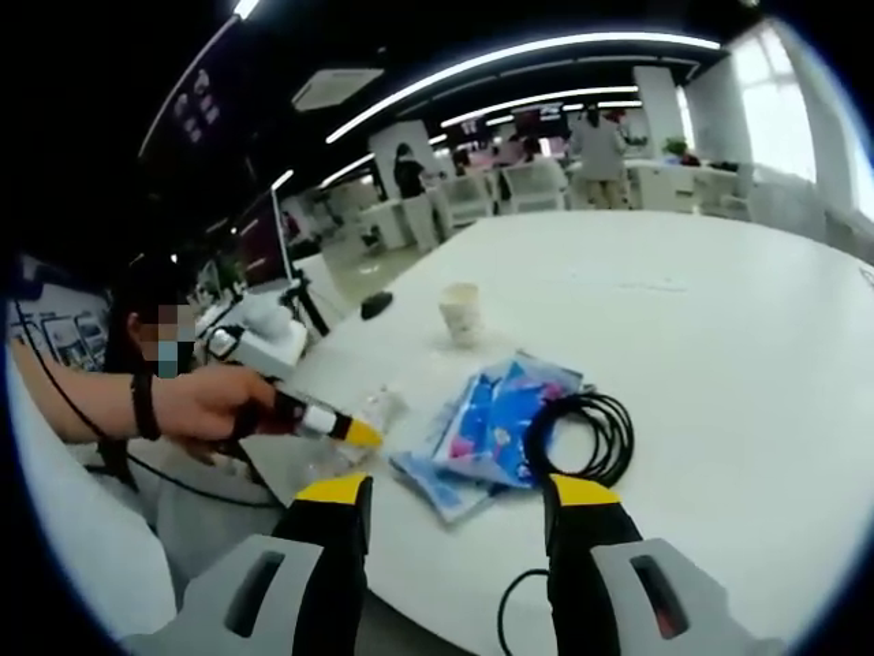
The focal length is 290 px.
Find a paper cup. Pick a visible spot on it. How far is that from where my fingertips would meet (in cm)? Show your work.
Where the fingertips would meet: pixel (474, 457), depth ≈ 12.8 cm
Paper cup: pixel (459, 299), depth ≈ 43.2 cm
Ahead = object depth - fingertip depth = 43.2 - 12.8 = 30.4 cm
Right of the fingertips ≈ 0.2 cm
Down from the fingertips ≈ -11.6 cm
Distance = √(ahead² + right² + down²) = √(30.4² + 0.2² + (-11.6)²) = 32.5 cm
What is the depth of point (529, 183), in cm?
223.8
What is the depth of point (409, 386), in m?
0.415
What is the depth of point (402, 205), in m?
3.488
